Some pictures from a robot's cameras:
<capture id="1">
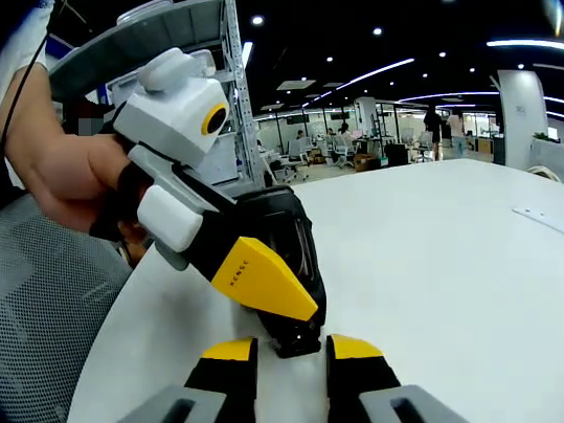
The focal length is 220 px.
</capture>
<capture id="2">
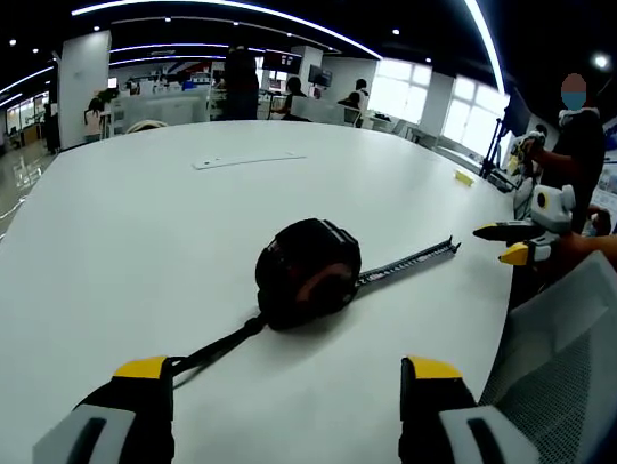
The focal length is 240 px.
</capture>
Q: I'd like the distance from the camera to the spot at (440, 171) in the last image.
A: Roughly 103.3 centimeters.
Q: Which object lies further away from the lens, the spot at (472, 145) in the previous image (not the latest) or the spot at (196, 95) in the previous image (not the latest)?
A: The spot at (472, 145) in the previous image (not the latest).
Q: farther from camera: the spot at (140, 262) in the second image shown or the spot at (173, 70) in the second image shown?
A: The spot at (173, 70) in the second image shown.
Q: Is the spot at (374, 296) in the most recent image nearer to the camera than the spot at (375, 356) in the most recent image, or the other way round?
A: The spot at (375, 356) in the most recent image.
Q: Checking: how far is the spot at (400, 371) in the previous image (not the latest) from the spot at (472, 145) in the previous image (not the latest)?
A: Roughly 618.2 centimeters.
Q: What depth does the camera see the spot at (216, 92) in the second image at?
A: Roughly 263.0 centimeters.
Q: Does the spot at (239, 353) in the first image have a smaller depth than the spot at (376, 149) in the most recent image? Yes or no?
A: Yes.
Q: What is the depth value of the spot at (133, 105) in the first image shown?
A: Roughly 11.3 centimeters.
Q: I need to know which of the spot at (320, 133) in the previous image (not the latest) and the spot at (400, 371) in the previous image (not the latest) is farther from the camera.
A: The spot at (320, 133) in the previous image (not the latest).
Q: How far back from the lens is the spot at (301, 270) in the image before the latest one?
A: Roughly 12.2 centimeters.
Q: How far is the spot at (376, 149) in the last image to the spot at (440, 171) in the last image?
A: Roughly 34.8 centimeters.
